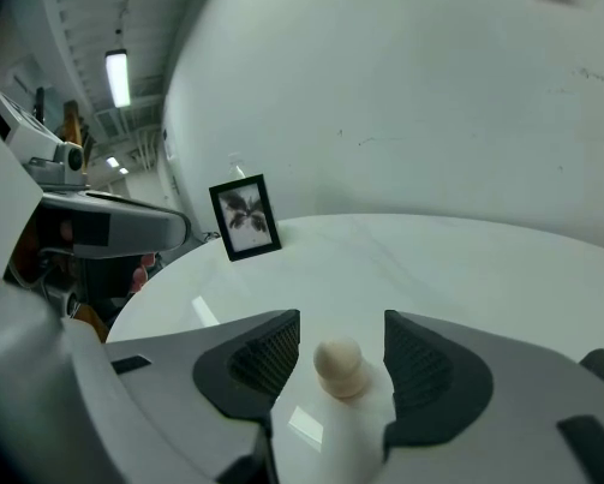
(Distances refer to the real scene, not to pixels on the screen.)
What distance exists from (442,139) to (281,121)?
535 millimetres

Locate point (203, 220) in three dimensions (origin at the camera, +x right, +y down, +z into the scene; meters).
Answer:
(-1.283, -0.257, 2.295)

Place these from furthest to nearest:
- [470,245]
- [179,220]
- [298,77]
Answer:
1. [298,77]
2. [470,245]
3. [179,220]

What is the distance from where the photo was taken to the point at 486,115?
0.180m

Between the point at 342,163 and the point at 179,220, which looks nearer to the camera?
the point at 179,220

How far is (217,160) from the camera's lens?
3.840 feet

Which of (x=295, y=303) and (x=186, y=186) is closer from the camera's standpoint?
(x=295, y=303)

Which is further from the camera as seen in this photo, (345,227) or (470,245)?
(345,227)

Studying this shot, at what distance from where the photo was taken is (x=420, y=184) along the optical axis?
34.6cm

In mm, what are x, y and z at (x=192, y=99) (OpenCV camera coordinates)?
(-972, -1138, 1195)

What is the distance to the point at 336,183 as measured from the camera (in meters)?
0.529

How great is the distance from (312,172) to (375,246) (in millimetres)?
376

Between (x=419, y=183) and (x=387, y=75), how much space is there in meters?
0.266

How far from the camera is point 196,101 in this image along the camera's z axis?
1.148m

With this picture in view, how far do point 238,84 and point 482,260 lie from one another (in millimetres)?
1077

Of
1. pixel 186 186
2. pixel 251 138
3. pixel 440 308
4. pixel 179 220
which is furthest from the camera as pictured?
pixel 186 186

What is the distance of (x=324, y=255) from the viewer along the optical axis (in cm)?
33.4

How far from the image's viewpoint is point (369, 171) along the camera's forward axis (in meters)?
0.431

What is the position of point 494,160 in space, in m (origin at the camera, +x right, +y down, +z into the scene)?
(0.361, -0.152, 0.207)

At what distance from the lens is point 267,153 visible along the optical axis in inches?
28.42

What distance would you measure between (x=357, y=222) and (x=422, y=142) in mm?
239

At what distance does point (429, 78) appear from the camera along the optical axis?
22.3cm

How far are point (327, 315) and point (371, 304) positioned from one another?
56 mm
